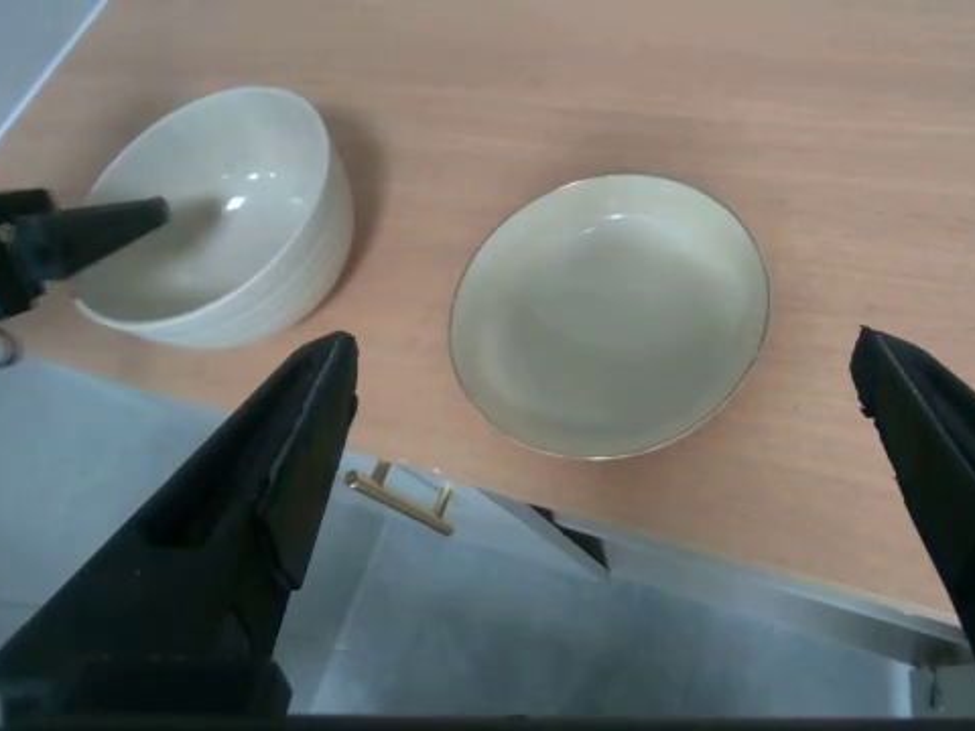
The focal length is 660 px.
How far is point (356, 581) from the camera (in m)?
1.085
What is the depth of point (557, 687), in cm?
94.6
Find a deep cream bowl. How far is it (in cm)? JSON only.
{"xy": [218, 204], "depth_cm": 38.2}
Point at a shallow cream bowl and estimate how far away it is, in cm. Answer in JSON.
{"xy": [610, 307], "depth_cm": 30.3}
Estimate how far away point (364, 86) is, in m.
0.425
